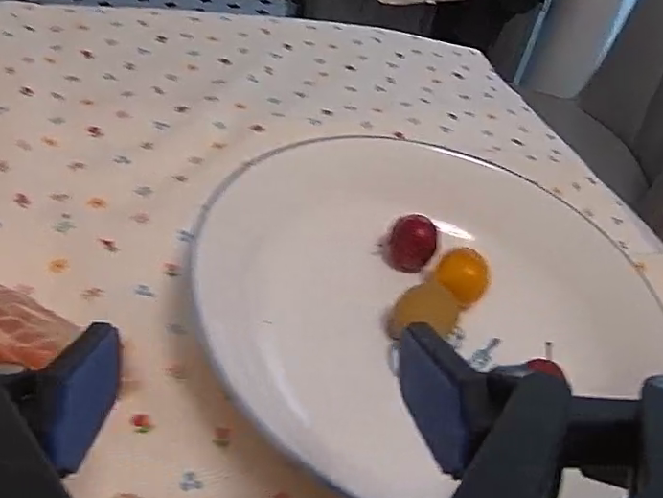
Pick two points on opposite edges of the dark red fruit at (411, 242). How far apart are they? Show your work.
Actual span: about 2.6 cm
Edges: (402, 271), (421, 215)
Span in the image = sqrt((421 - 402)^2 + (271 - 215)^2) = 59 px
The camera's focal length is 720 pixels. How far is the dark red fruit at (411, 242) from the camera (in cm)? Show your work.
Distance from the camera = focal length * actual span / span in the image = 720 * 2.6 / 59 = 31.7 cm
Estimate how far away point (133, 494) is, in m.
0.209
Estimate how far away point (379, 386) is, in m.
0.259
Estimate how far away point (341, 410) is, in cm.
24.6
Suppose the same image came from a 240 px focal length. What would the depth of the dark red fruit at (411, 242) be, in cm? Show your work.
Distance from the camera = focal length * actual span / span in the image = 240 * 2.6 / 59 = 10.6 cm
